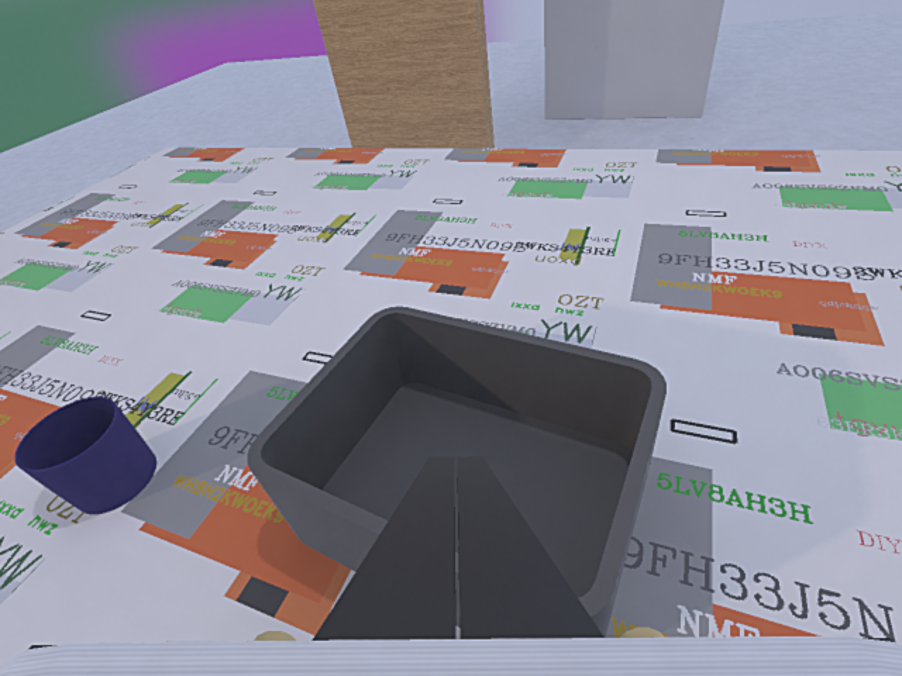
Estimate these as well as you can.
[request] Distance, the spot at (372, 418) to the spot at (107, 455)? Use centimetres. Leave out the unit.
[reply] 11
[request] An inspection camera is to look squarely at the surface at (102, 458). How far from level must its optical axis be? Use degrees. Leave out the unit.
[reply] 2
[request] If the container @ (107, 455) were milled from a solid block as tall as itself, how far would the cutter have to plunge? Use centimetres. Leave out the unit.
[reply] 3
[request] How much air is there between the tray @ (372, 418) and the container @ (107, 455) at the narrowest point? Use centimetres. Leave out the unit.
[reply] 8
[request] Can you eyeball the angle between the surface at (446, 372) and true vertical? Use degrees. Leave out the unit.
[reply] 0
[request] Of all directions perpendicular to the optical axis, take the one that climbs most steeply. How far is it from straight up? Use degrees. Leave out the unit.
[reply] 41
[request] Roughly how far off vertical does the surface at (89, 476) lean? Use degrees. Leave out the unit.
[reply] 3
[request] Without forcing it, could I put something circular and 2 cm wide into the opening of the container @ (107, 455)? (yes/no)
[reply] yes
